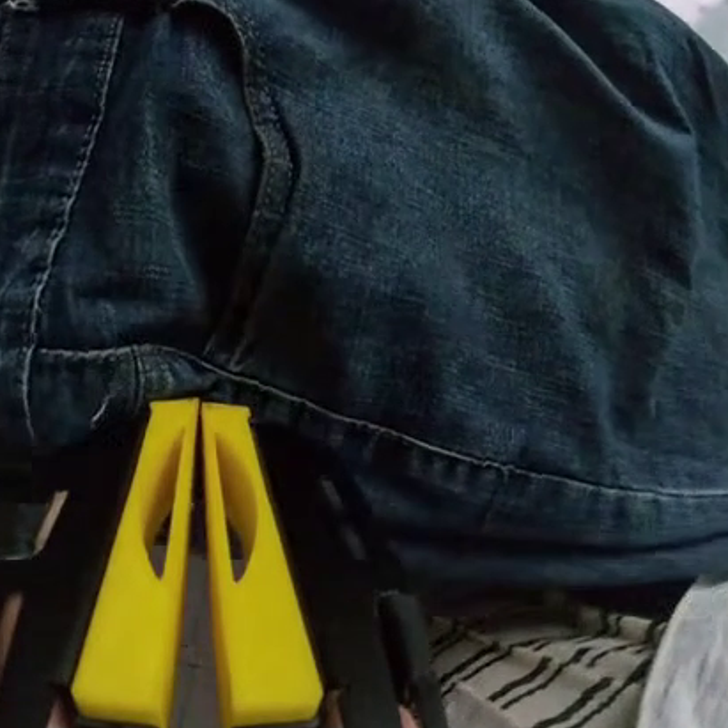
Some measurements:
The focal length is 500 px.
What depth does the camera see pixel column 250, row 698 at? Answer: approx. 2.2 inches
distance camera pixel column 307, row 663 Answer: approx. 2.5 inches
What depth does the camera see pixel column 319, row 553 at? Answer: approx. 3.2 inches
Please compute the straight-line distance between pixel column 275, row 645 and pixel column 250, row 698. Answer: approx. 0.4 inches
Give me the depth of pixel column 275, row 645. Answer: approx. 2.5 inches
